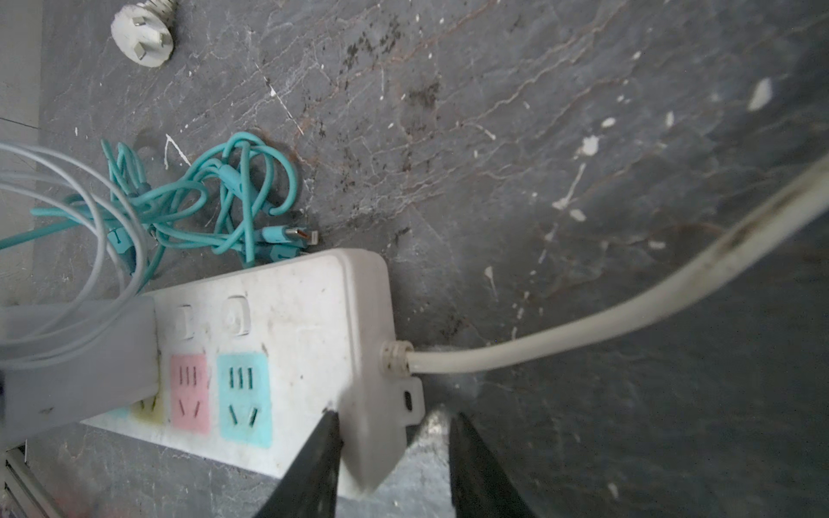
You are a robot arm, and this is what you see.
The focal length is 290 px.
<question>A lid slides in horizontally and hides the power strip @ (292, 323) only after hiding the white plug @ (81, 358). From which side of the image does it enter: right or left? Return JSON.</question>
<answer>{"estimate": "left"}</answer>
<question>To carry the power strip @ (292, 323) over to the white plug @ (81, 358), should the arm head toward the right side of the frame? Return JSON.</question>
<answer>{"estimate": "no"}</answer>
